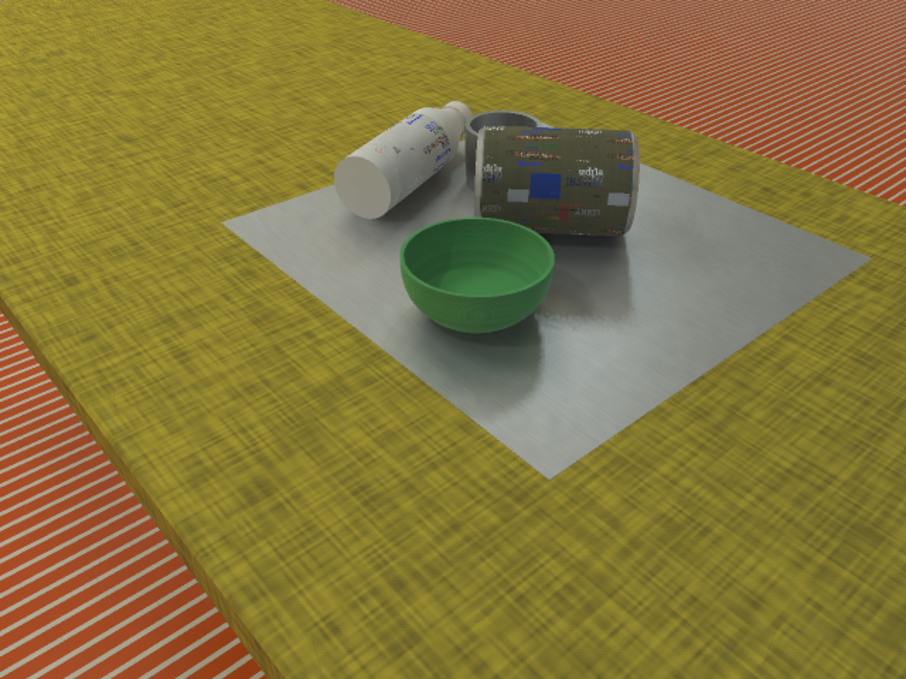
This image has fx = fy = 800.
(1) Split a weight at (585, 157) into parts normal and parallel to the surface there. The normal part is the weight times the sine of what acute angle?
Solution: 52°
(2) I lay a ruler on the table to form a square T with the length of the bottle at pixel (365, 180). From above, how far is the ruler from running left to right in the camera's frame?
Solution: 27°
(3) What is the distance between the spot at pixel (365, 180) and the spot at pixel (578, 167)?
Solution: 155mm
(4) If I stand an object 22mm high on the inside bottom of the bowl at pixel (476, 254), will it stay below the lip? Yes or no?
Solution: yes
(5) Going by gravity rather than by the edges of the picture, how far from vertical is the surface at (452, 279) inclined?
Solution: 89°
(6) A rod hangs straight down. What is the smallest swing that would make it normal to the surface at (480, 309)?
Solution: 85°
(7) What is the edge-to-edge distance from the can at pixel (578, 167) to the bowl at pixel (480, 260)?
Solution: 25mm
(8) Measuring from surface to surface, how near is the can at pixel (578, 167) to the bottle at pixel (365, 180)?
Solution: 41mm
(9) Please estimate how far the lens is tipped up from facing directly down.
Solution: 53°
